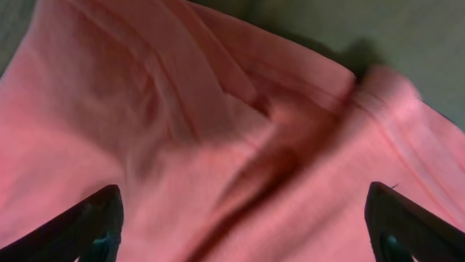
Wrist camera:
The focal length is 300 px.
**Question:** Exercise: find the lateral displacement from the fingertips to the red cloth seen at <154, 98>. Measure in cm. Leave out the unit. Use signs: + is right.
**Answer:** -2.7

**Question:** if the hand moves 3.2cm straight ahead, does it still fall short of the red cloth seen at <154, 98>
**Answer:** Nope.

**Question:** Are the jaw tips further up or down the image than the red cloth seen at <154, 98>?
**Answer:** Down.

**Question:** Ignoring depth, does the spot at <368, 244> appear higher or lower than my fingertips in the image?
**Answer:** Lower.

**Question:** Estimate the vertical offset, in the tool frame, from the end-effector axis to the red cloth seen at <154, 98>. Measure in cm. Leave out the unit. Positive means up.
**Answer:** 3.1

